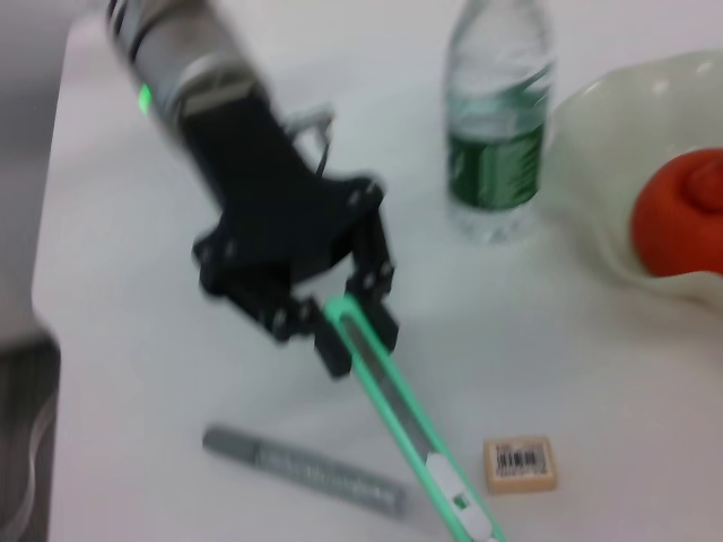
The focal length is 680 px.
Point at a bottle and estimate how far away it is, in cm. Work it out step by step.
Location: (501, 61)
Endpoints: (447, 121), (545, 121)
Span in pixels = 545 − 447 = 98 px
Actual span ≈ 5.3 cm
Depth = focal length × actual span / span in pixels = 680 × 5.3 / 98 = 36.8 cm
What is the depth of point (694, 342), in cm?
37.0
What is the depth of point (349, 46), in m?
0.616
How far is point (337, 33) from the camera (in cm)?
63.4
